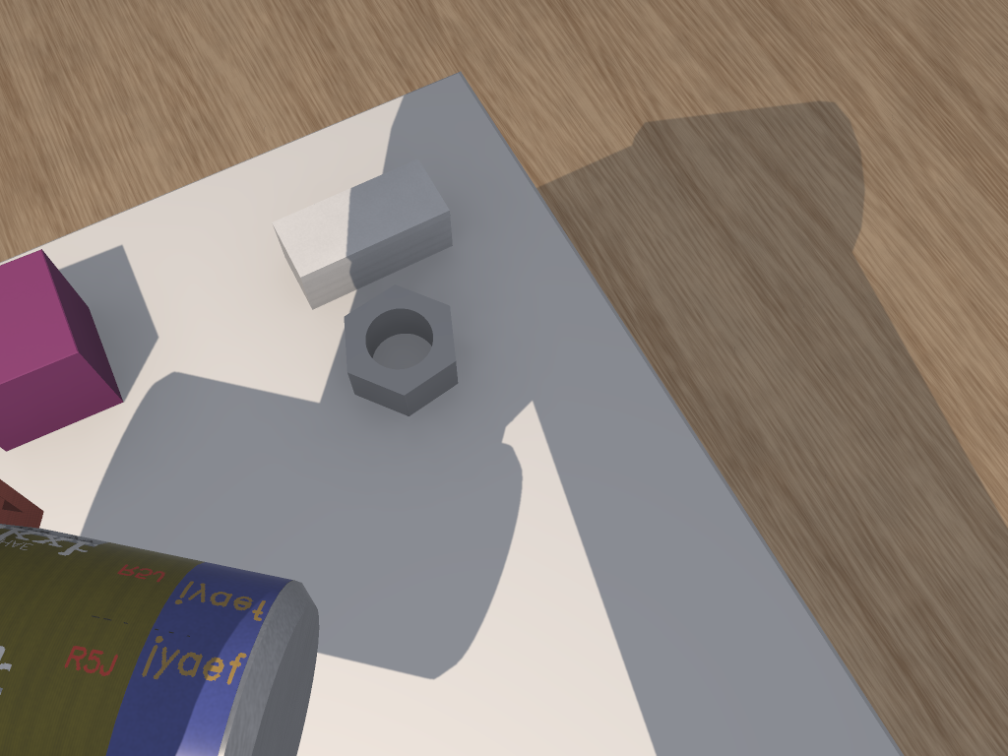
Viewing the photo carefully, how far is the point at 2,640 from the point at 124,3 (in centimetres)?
146.6

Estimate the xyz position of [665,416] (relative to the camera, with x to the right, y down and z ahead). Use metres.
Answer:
(0.060, 0.014, 0.369)

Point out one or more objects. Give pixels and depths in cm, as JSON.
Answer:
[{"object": "block", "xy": [364, 233], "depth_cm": 37.1}]

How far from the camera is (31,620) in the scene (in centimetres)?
18.3

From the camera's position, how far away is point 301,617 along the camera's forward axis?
0.201 metres

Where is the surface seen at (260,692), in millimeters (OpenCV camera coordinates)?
(-44, 57, 182)

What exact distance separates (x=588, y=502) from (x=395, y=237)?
120mm

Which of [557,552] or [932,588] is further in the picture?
[932,588]

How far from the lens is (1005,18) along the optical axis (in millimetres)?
1440

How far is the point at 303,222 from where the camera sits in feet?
1.222

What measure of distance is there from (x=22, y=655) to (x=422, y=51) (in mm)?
1333

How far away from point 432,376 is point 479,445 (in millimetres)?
32

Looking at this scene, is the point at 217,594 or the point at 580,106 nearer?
the point at 217,594

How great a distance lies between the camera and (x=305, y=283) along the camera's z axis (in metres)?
0.368

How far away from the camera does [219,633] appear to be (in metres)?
0.186

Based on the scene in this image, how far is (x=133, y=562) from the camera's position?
0.200 metres

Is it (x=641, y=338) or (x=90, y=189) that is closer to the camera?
(x=641, y=338)

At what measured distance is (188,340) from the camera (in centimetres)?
38.1
